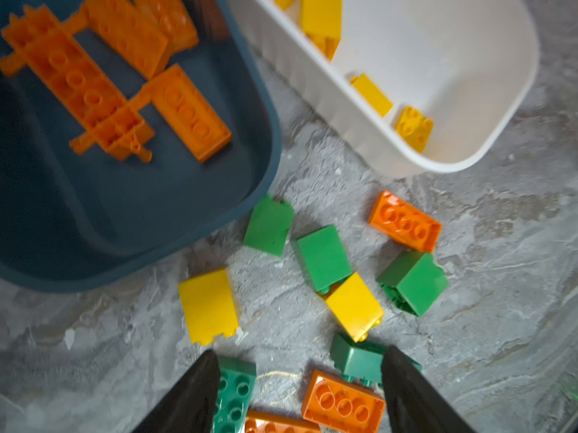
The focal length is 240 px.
Could you check if the yellow lego near 204,291 is to the left or right of the white container near 447,56 in this image?
A. left
B. right
Answer: A
The yellow lego near 204,291 stays where it is. Does the dark teal plastic tub near 67,220 need to be moved left or right to reach it?
A. right
B. left
Answer: A
quick one: does the dark teal plastic tub near 67,220 move right or left to get to the small yellow plastic brick near 370,92?
A. right
B. left
Answer: A
To sit in the horizontal centre of the image, should the large green brick near 413,281 move right or left?
A. right
B. left
Answer: B
